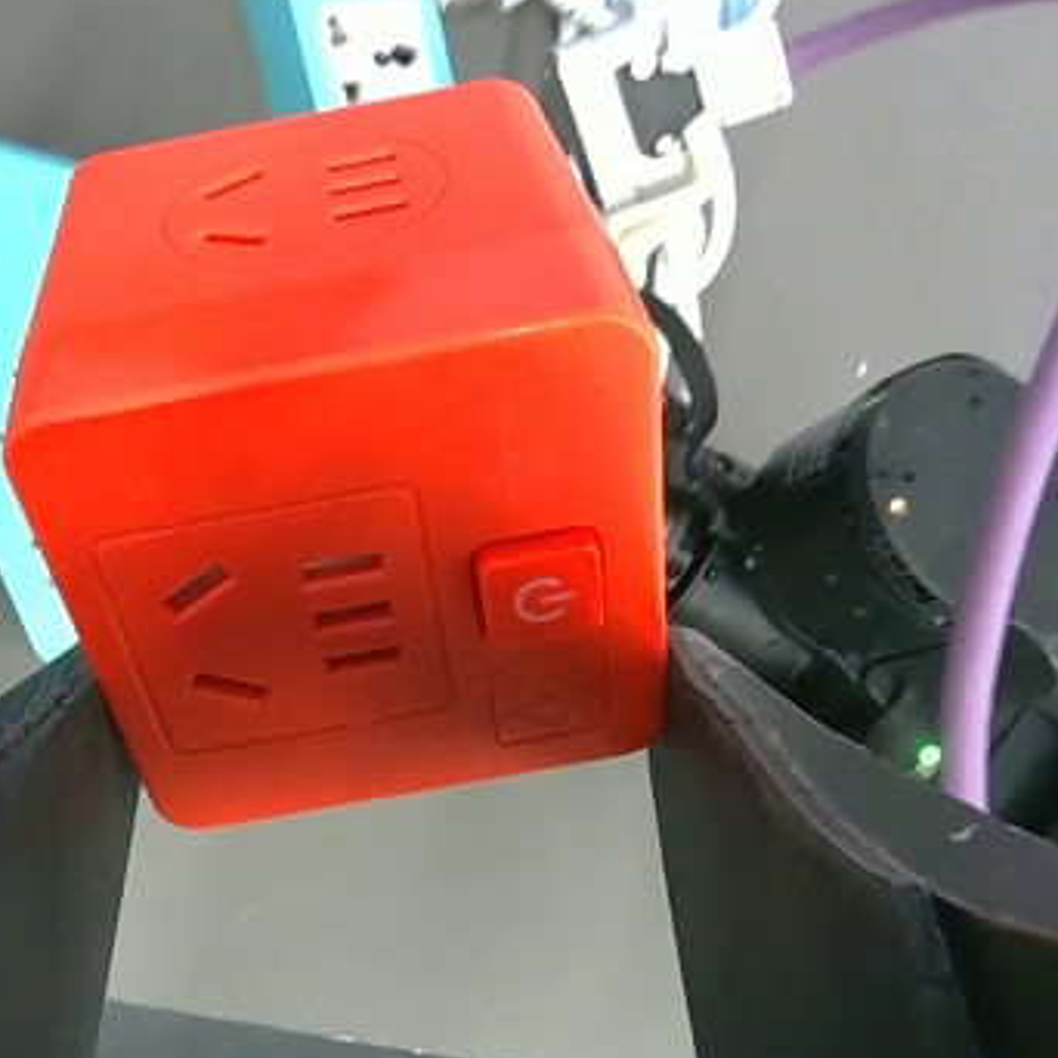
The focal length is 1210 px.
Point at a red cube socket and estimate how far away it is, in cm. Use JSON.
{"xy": [332, 431], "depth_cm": 10.6}
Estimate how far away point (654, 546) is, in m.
0.12
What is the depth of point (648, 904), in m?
0.46
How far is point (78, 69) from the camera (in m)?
0.35
